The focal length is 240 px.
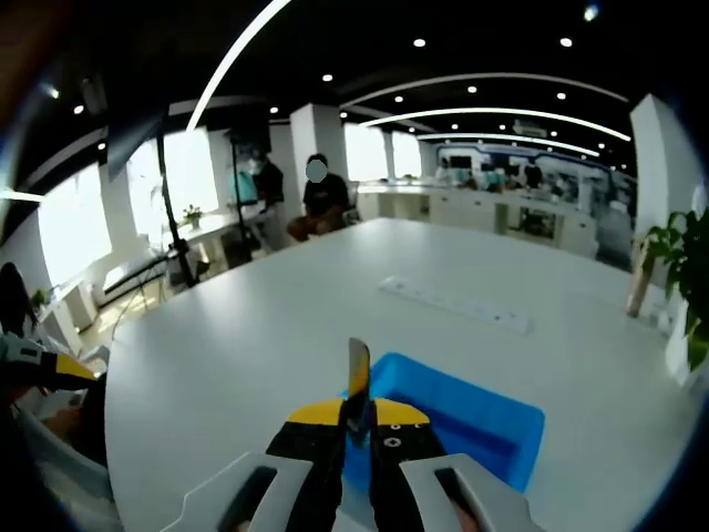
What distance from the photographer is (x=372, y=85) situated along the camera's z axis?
2708 mm

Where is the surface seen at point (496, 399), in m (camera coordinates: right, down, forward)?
(0.117, 0.099, 0.154)

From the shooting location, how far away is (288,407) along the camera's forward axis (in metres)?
0.23

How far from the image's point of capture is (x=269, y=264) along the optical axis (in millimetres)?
651

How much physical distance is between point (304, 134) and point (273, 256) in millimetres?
3444

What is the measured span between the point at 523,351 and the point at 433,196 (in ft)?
8.06

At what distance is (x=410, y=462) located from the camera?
52 mm

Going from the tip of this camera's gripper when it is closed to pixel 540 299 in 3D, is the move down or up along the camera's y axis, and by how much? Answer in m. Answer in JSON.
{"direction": "up", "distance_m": 0.027}

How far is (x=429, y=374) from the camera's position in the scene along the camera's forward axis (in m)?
0.20

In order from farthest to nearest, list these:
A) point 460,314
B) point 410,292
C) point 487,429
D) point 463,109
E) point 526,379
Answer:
point 463,109 → point 410,292 → point 460,314 → point 526,379 → point 487,429

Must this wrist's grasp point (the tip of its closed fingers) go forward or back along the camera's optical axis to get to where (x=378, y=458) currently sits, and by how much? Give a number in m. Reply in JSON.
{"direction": "back", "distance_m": 0.070}

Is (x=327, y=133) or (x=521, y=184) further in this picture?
(x=521, y=184)

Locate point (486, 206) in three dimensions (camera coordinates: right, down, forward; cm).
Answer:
(129.3, -75.7, 201.0)

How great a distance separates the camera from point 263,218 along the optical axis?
200.7 cm

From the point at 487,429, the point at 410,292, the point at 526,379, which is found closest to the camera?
the point at 487,429

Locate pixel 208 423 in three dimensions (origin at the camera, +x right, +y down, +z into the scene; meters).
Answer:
(-0.173, 0.164, 0.194)

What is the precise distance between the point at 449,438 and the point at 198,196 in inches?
169.67

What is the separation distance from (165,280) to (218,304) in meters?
1.91

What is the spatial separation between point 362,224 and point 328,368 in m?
0.82

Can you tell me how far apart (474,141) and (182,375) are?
592.1cm

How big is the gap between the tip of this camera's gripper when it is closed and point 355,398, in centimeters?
3.2

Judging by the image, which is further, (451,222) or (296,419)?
(451,222)

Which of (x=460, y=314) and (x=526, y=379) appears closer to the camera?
(x=526, y=379)

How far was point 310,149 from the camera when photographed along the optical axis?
3.23m

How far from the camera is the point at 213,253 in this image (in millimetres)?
2375

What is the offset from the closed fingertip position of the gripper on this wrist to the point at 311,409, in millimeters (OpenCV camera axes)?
(-23, -8, -39)

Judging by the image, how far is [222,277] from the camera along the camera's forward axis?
603mm
